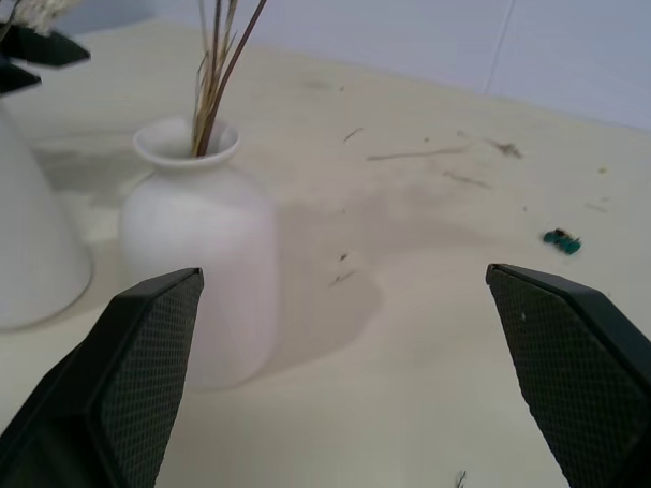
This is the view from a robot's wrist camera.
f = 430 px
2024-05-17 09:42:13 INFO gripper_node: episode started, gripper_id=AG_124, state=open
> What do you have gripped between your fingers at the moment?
Nothing, the gripper is open
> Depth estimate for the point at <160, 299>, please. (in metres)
0.075
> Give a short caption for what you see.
White vases on a debris-strewn pale surface
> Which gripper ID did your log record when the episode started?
AG_124
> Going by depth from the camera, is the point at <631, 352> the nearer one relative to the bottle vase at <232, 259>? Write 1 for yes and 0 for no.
1
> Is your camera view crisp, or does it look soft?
Somewhat soft and hazy
